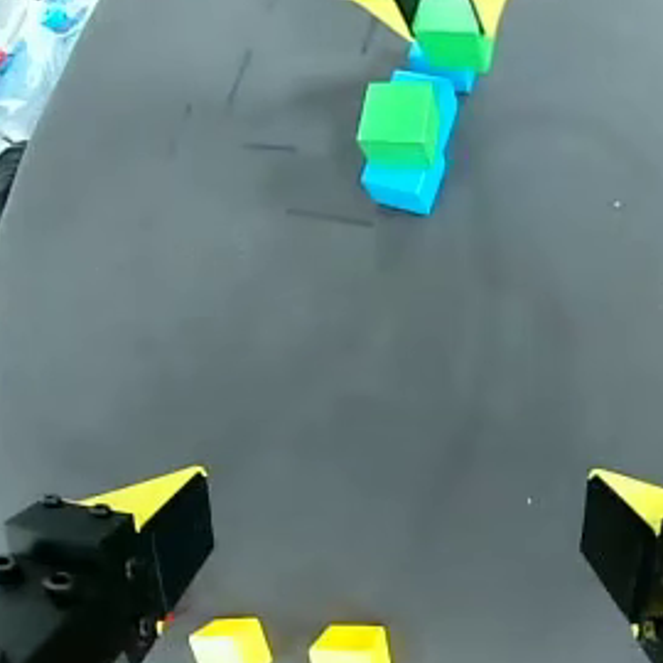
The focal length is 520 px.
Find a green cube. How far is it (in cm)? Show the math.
Location: (401, 119)
Edges: (359, 125), (438, 125)
Size in pixels = 438 - 359 = 79 px
Real size ~ 3.4 cm
Depth = focal length * real size / size in pixels = 520 * 3.4 / 79 = 22.4 cm
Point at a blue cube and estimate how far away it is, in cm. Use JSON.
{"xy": [406, 190], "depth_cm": 23.7}
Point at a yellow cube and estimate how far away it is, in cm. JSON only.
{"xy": [232, 651], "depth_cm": 20.6}
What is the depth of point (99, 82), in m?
0.35
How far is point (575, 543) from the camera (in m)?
0.21
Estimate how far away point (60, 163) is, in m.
0.34
